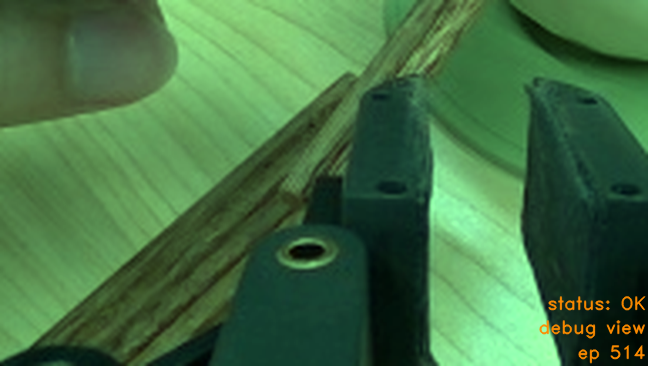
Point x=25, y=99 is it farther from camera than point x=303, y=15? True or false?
false
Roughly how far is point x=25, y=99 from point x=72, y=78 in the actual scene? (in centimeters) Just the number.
0.7
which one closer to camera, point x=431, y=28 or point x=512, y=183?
point x=431, y=28
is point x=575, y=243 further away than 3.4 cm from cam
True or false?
true
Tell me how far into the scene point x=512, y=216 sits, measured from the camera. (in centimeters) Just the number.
17.9
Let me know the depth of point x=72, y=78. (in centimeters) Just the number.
11.4
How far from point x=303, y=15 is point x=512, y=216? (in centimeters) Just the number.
9.7
